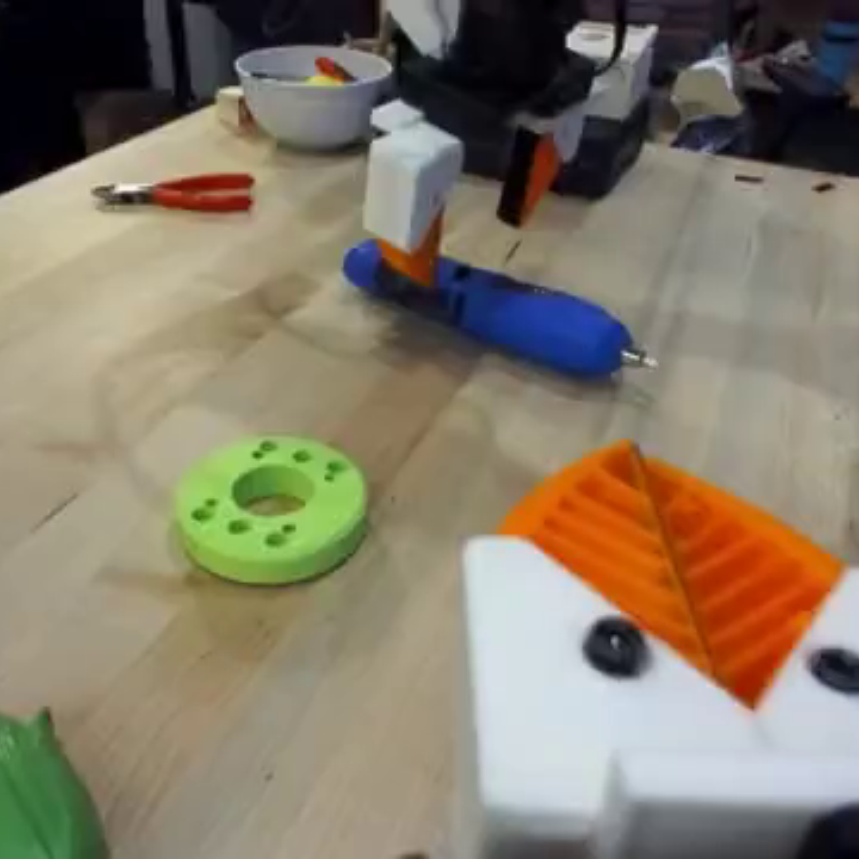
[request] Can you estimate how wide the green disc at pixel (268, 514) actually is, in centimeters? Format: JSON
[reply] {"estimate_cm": 8.7}
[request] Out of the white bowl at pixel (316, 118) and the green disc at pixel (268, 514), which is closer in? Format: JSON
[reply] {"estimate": "green disc"}
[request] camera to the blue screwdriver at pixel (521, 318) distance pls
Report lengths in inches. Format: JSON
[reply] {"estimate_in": 20.9}
